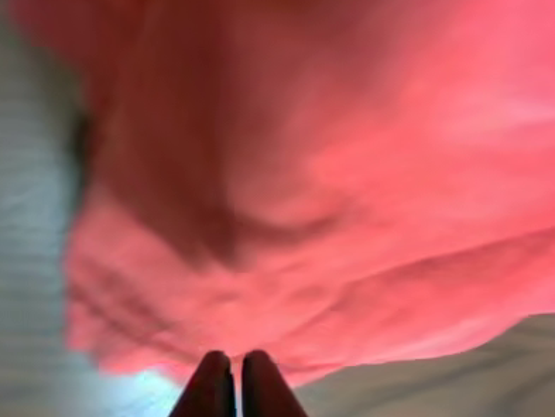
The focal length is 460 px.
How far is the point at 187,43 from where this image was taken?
5.06 inches

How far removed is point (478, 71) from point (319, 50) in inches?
2.09

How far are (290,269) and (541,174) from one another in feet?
0.331

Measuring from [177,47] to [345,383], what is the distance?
6.25 inches

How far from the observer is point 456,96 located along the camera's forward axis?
6.05 inches

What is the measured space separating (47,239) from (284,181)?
0.078 metres

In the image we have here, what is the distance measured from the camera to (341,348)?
0.194 meters

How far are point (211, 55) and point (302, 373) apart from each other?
13.5 cm

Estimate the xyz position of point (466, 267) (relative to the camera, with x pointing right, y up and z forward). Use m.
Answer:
(0.076, -0.024, 0.193)

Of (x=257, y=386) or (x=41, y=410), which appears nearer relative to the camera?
(x=257, y=386)

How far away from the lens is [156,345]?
16.7 cm

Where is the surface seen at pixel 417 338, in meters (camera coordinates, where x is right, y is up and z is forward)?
(0.059, -0.056, 0.202)

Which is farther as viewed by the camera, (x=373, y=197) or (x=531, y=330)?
(x=531, y=330)

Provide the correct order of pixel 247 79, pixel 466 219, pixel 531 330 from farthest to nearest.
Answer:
pixel 531 330 → pixel 466 219 → pixel 247 79

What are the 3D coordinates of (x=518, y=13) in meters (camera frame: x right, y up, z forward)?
(0.074, 0.060, 0.147)

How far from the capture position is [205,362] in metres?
0.084

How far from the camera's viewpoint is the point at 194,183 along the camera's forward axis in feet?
0.476

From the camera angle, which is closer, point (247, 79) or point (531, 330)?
point (247, 79)

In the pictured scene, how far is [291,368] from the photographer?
0.192m

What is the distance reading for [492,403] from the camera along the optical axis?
250 mm

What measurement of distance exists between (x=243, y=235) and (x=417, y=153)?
0.214 feet

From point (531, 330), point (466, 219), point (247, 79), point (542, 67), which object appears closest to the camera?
point (247, 79)

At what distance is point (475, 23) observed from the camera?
14.5cm
